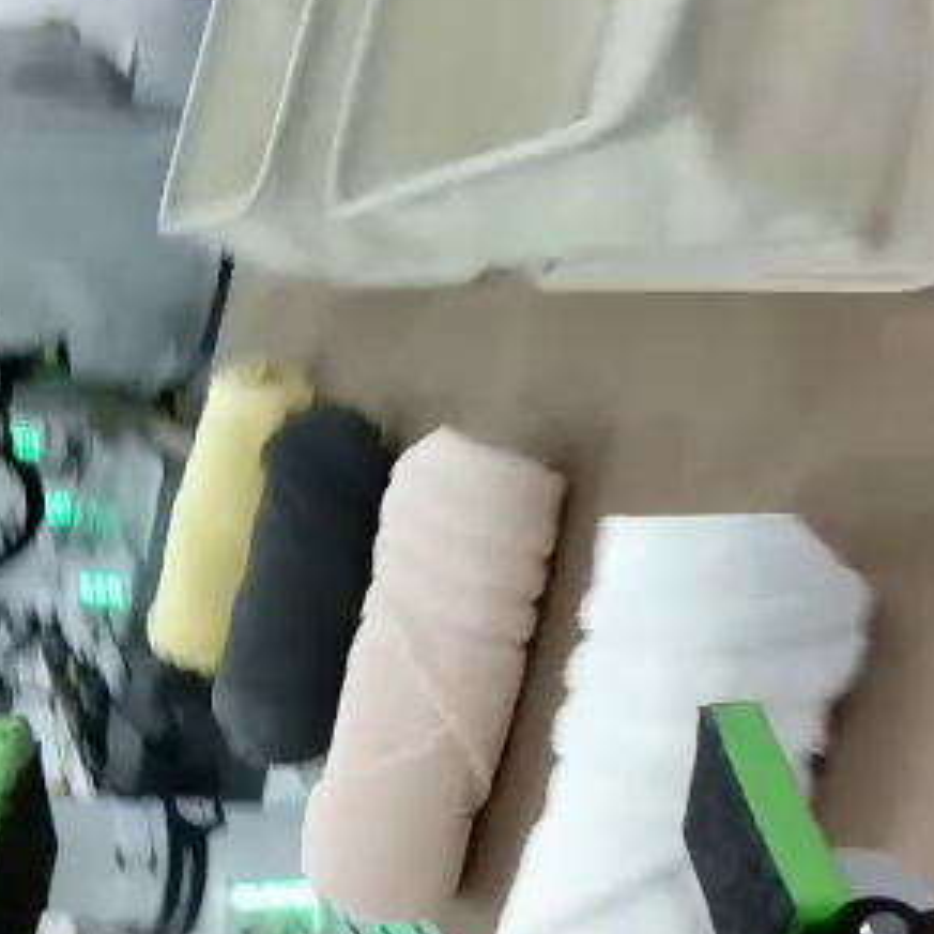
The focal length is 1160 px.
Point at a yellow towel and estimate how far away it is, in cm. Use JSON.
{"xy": [184, 563], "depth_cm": 83.4}
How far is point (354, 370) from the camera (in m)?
0.794
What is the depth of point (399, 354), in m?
0.728
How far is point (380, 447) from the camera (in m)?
0.674
